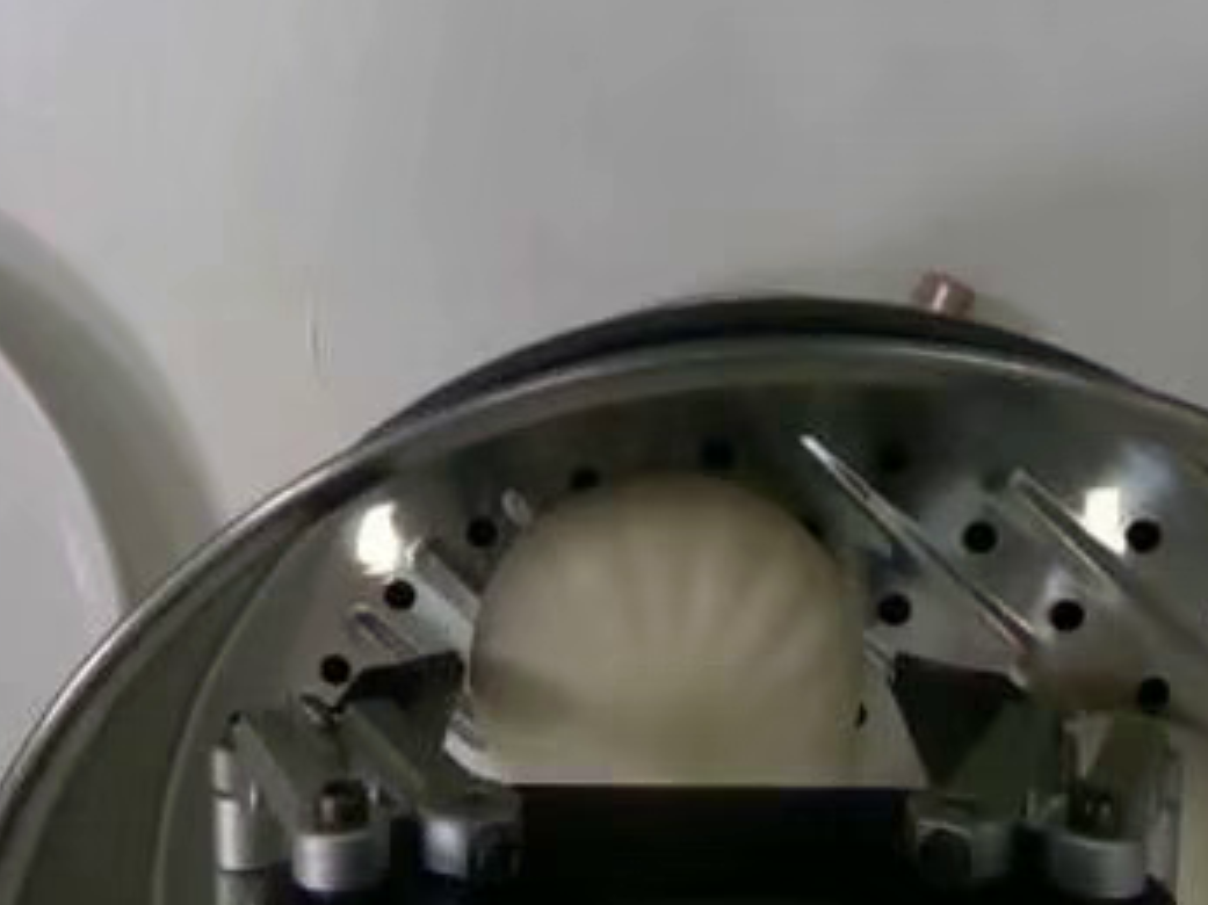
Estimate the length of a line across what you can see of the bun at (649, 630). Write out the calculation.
Physical size ≈ 7.9 cm
Edge pixels: (478, 630), (861, 630)
Apparent size = 861 − 478 = 383 px
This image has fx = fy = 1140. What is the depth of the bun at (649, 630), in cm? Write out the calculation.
Distance = focal length × physical size / apparent size = 1140 × 7.9 / 383 = 23.5 cm
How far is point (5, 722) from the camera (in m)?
0.409
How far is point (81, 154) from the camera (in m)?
0.382
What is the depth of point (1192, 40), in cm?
35.5
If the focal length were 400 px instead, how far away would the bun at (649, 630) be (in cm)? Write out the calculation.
Distance = focal length × physical size / apparent size = 400 × 7.9 / 383 = 8.3 cm
